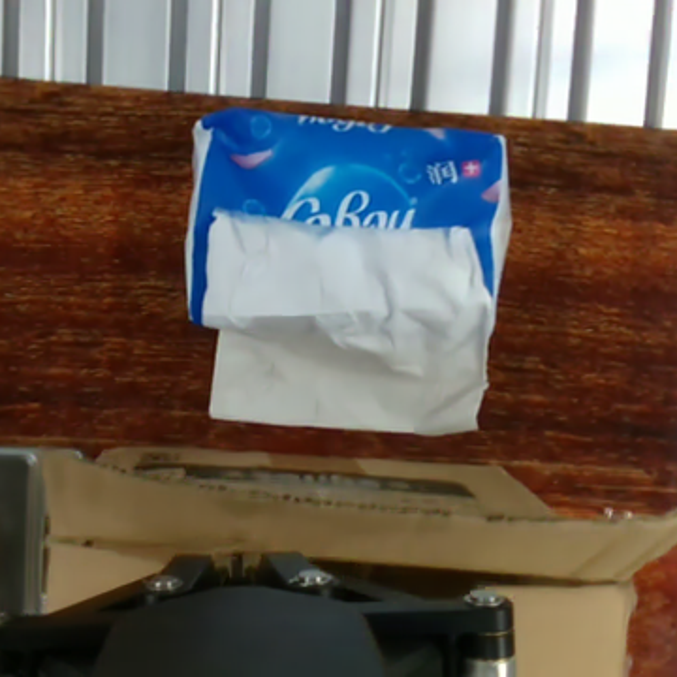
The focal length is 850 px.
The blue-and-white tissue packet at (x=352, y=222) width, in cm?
14.2 centimetres

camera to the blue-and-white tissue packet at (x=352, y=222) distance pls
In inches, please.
14.9 inches

